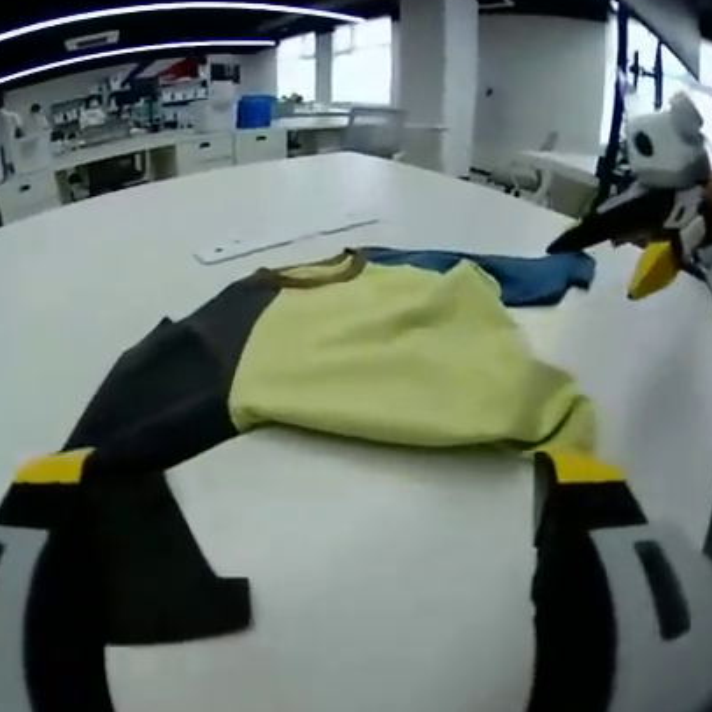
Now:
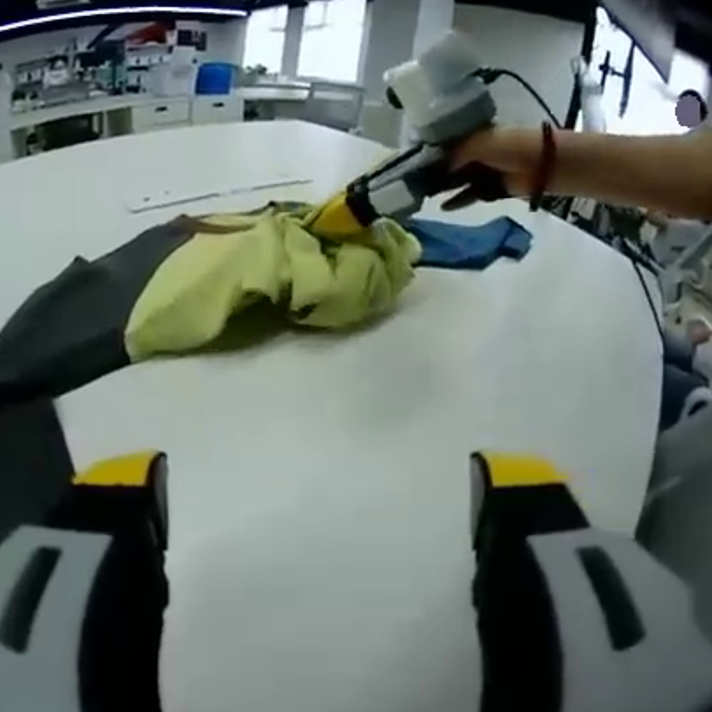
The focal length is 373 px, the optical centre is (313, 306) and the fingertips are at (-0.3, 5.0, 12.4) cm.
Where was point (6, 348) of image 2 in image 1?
[104, 418]
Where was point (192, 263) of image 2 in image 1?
[284, 323]
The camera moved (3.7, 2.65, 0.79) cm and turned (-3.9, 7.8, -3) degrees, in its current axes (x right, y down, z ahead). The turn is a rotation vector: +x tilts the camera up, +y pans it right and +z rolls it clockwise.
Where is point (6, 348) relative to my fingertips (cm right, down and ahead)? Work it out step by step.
Match in image 1: (104, 418)
Lens distortion: too large to triangulate
Depth by eye ~ 20.4 cm
Right of the camera ~ -22.7 cm
Down from the camera ~ 3.1 cm
From the fingertips = (right, down, depth) - fingertips = (-22.7, 3.1, 20.4) - (-0.3, 5.0, 12.4) = (-22.4, -1.9, 8.0) cm
Would closing now pinch that exact spot? no
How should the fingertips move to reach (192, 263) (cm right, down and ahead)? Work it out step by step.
Match in image 1: (284, 323)
Lens distortion: too large to triangulate
Depth by eye ~ 32.2 cm
Right of the camera ~ -10.9 cm
Down from the camera ~ -3.8 cm
From the fingertips = (right, down, depth) - fingertips = (-10.9, -3.8, 32.2) - (-0.3, 5.0, 12.4) = (-10.6, -8.8, 19.8) cm
Would closing now pinch that exact spot? no
